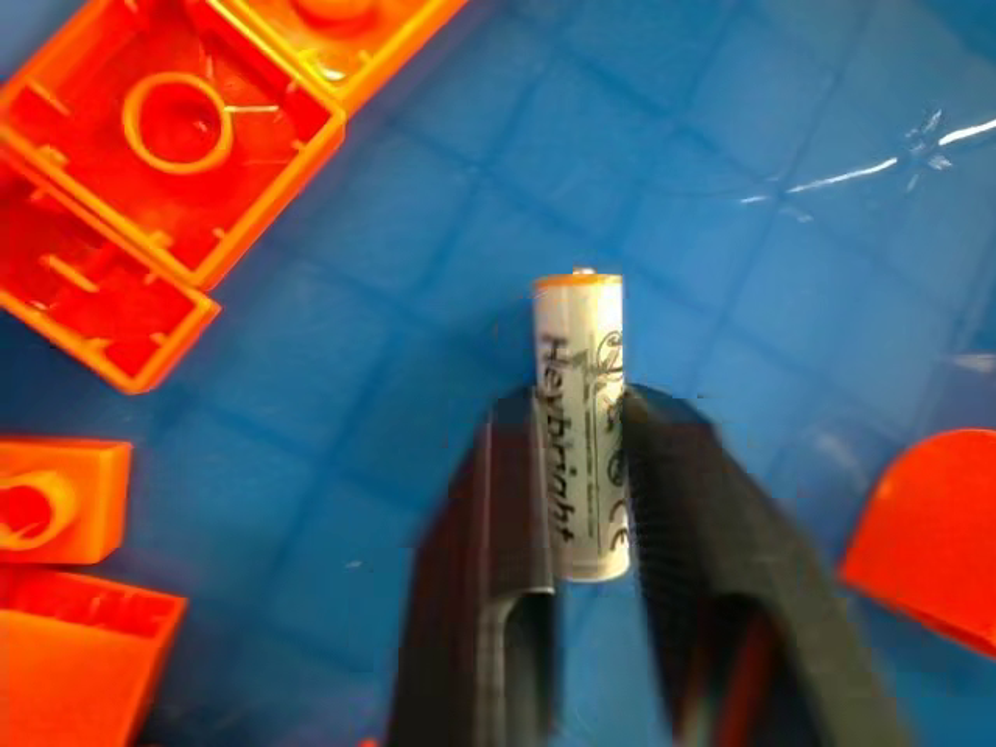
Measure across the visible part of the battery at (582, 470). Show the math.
Physical size ~ 5.0 cm
Endpoints: (576, 271), (586, 581)
Size in pixels = sqrt((586 - 576)**2 + (581 - 271)**2) = 310 px
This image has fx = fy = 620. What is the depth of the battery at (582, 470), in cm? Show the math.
Distance = focal length * physical size / size in pixels = 620 * 5.0 / 310 = 10.0 cm
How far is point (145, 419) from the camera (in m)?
0.097
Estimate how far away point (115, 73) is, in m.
0.084
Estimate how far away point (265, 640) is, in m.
0.103
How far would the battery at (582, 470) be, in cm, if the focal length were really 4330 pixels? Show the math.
Distance = focal length * physical size / size in pixels = 4330 * 5.0 / 310 = 69.8 cm
